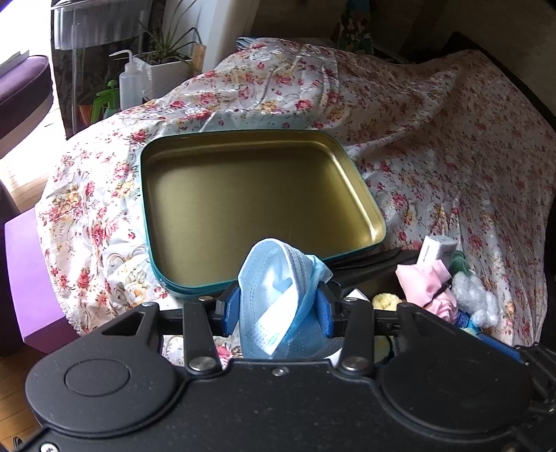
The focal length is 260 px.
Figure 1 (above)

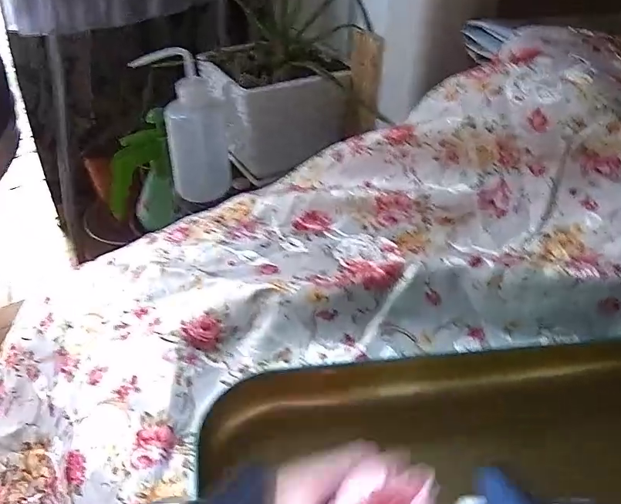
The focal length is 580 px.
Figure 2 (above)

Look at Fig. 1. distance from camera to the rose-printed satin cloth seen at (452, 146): 63.9 centimetres.
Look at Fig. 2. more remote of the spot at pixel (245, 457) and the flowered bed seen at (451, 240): The flowered bed seen at (451, 240).
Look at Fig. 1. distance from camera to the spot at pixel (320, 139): 41.8 centimetres.
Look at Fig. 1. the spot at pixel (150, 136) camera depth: 34.2 centimetres.
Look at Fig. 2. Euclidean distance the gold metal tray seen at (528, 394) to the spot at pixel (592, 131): 17.4 centimetres.
